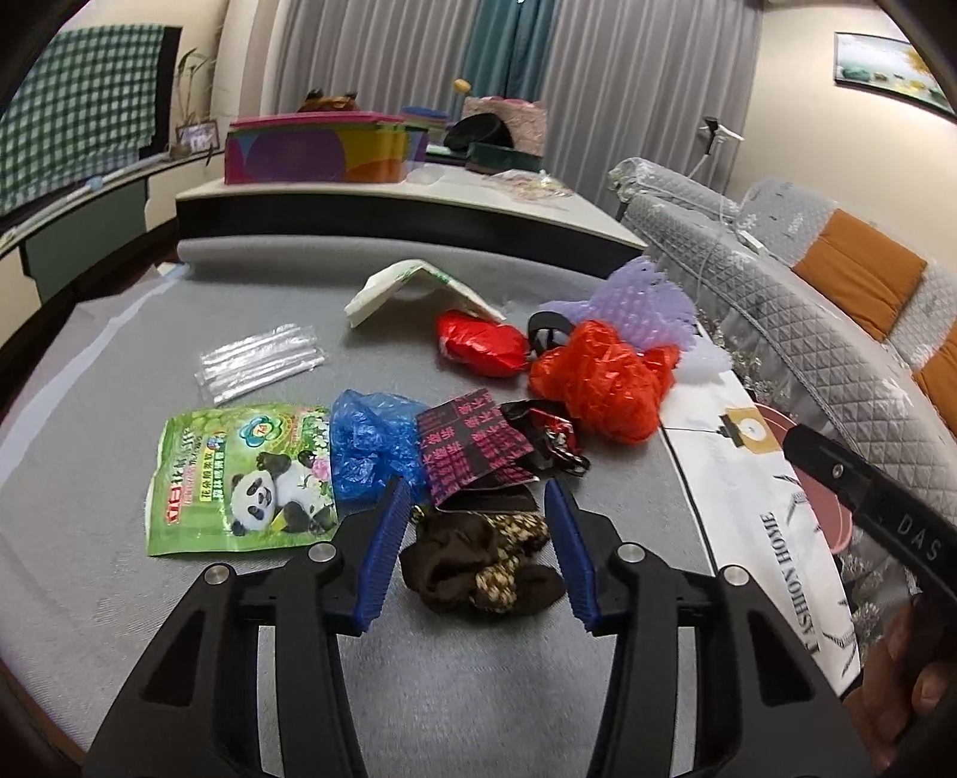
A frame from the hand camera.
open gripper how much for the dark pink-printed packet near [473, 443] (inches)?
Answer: 2.1 in
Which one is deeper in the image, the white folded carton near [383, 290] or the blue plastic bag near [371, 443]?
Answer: The white folded carton
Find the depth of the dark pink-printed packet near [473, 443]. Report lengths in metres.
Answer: 0.184 m
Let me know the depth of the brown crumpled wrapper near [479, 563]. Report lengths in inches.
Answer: 5.0 in
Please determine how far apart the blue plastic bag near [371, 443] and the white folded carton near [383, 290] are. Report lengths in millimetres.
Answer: 137 mm
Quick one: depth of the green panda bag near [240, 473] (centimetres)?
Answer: 15.5 cm
